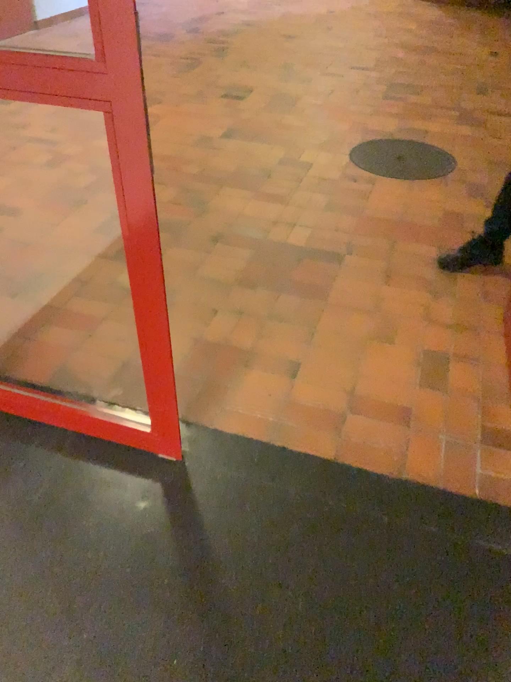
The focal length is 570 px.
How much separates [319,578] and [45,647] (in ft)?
2.16

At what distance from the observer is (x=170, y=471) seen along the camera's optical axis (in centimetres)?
169

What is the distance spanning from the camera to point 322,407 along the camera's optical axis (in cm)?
189

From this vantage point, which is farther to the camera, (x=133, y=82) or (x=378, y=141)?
(x=378, y=141)

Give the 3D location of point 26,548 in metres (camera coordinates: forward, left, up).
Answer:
(1.48, 0.59, -0.56)

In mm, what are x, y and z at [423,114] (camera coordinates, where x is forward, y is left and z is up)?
(4395, -1301, 1688)

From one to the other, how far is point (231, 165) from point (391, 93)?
2.03m

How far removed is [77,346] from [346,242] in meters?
1.38

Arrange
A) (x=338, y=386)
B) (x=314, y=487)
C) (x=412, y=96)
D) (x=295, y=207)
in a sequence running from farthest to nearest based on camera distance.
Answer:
(x=412, y=96), (x=295, y=207), (x=338, y=386), (x=314, y=487)

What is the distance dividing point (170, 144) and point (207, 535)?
298 cm

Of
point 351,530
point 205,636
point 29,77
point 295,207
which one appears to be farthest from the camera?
point 295,207

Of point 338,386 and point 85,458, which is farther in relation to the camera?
point 338,386

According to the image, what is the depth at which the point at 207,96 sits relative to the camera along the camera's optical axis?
15.6 ft

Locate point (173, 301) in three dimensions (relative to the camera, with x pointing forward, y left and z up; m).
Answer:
(2.35, 0.34, 0.13)

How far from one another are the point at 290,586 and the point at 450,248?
1.92 metres

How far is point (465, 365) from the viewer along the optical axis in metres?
2.08

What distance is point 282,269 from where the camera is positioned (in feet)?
8.43

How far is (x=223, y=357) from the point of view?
2086mm

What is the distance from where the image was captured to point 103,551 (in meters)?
1.48

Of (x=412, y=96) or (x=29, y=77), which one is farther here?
(x=412, y=96)

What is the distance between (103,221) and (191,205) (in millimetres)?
581

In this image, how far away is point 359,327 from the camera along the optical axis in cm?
223

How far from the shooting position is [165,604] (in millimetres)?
1372
